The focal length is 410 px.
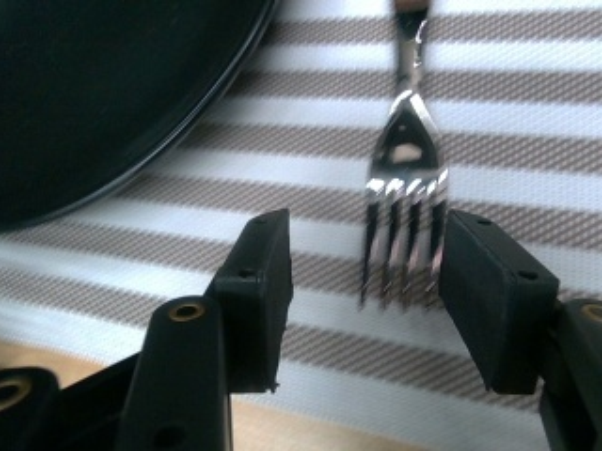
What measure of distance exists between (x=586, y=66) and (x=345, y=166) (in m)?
0.081

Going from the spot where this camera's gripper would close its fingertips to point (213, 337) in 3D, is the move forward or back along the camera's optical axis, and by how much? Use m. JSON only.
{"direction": "back", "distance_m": 0.048}

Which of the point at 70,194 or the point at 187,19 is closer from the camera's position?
the point at 70,194

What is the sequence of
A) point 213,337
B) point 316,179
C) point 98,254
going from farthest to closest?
point 98,254 → point 316,179 → point 213,337

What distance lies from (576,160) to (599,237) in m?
0.024

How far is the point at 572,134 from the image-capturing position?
11.7 centimetres

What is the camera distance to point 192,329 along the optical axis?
6.6 centimetres

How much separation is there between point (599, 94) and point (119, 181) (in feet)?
0.489

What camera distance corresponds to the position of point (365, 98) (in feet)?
0.466

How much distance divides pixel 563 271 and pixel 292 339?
8.2 cm

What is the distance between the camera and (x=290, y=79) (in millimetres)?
154

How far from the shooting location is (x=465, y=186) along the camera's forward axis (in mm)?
124

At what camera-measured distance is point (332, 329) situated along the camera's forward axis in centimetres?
12.6

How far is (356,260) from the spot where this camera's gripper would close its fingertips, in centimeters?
1.8

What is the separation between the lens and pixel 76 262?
0.165 m

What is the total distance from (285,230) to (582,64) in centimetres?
10.6

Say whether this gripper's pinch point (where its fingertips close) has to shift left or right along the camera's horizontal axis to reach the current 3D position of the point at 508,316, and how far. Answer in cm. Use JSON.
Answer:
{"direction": "right", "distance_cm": 2.0}

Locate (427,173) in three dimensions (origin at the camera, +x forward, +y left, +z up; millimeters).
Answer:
(128, -40, 16)

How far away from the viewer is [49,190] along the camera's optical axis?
0.153 meters

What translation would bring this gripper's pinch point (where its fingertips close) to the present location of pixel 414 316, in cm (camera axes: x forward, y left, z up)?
(0.8, -1.8, -2.1)

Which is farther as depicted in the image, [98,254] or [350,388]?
[98,254]

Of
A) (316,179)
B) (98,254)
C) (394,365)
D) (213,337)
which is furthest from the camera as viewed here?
(98,254)

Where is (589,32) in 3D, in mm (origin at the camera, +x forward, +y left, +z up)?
(122, -91, 61)

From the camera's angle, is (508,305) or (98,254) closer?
(508,305)

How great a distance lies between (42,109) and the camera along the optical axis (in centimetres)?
18.0

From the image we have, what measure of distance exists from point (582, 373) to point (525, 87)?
0.329 feet

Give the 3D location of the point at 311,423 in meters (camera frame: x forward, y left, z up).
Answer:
(0.122, -0.003, -0.059)
